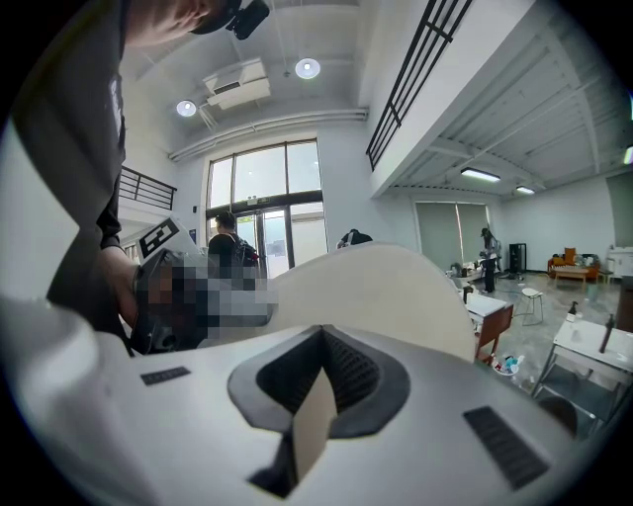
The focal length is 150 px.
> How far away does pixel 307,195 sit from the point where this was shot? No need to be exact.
approximately 375 centimetres
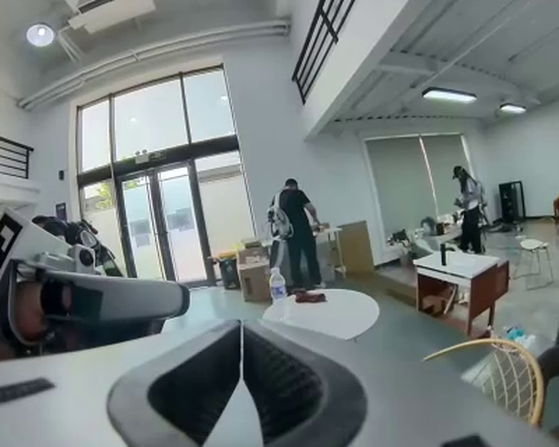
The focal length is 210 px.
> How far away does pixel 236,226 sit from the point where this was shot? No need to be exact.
approximately 380 centimetres
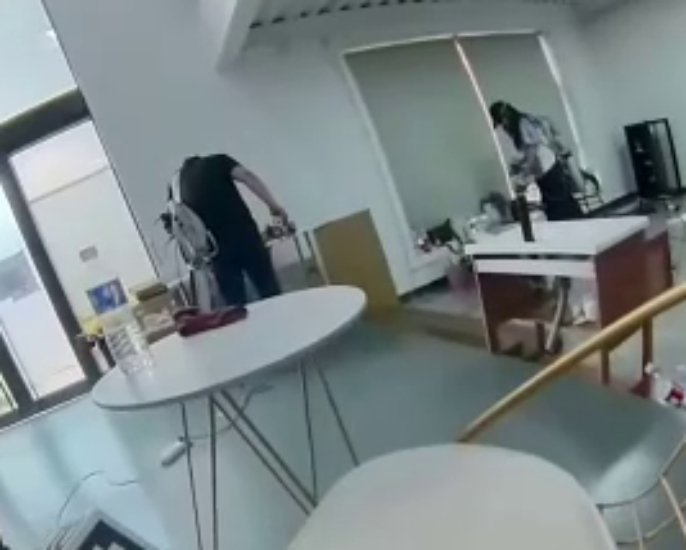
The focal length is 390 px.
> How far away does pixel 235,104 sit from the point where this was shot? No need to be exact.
approximately 342 centimetres
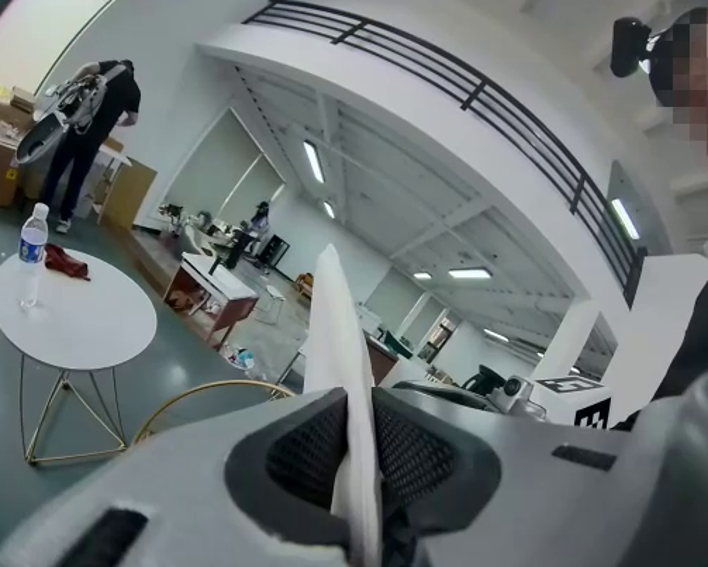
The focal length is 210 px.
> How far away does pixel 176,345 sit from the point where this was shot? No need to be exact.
approximately 123 centimetres
